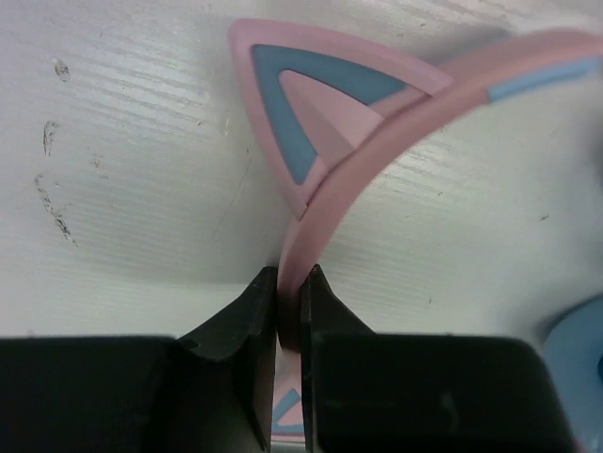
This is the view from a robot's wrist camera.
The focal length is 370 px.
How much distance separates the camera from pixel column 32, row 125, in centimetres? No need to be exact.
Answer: 11 cm
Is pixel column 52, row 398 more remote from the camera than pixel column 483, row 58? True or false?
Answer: False
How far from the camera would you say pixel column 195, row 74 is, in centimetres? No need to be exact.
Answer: 11 cm
